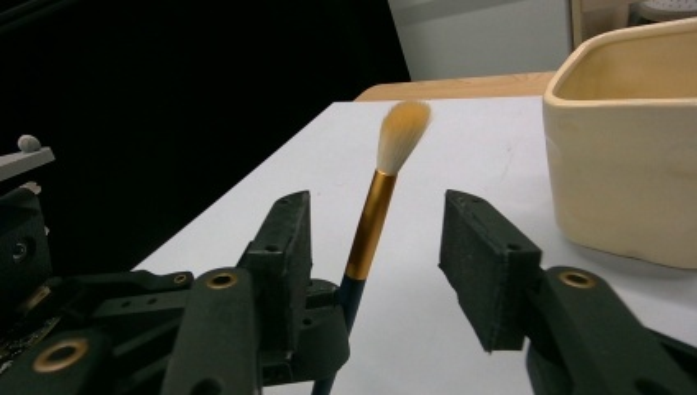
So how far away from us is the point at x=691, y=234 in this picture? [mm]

173

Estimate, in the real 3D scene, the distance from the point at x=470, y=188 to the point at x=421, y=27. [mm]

1468

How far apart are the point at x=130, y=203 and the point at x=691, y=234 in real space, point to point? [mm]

1318

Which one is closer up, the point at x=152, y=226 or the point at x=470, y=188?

point at x=470, y=188

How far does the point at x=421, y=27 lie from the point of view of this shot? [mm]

1565

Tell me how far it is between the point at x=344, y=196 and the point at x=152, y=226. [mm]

1070

